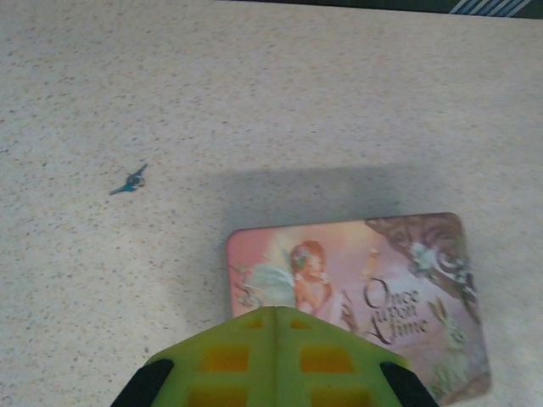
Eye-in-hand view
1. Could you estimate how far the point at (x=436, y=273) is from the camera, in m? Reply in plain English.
The z-distance from the camera to the point at (x=436, y=273) is 0.321 metres.
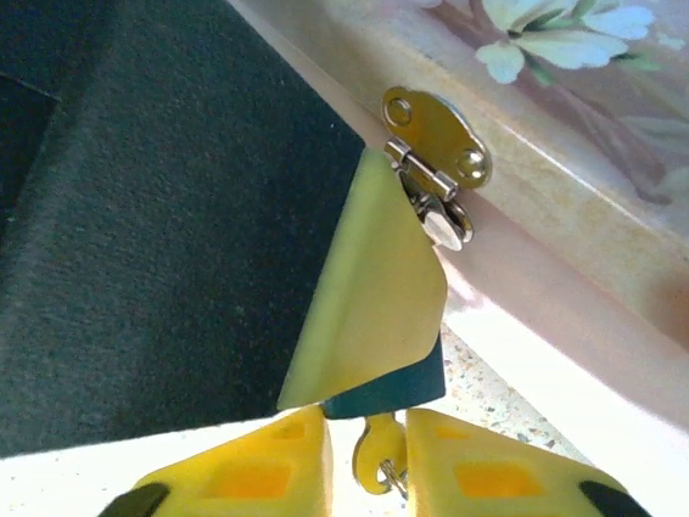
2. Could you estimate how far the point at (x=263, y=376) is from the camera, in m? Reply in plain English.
The z-distance from the camera to the point at (x=263, y=376) is 0.061 metres.
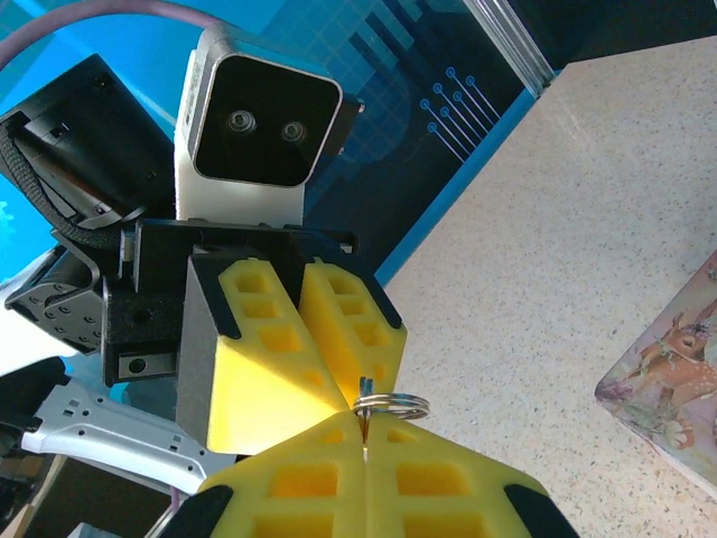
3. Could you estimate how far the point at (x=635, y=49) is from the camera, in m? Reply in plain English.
The z-distance from the camera to the point at (x=635, y=49) is 0.649 metres.
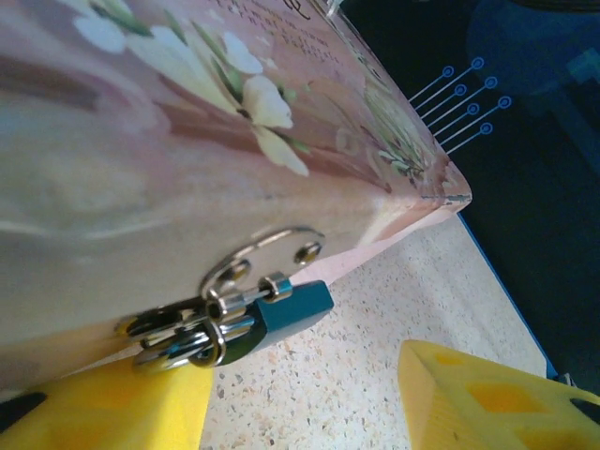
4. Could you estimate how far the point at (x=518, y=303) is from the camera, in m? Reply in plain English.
The z-distance from the camera to the point at (x=518, y=303) is 0.549 metres.
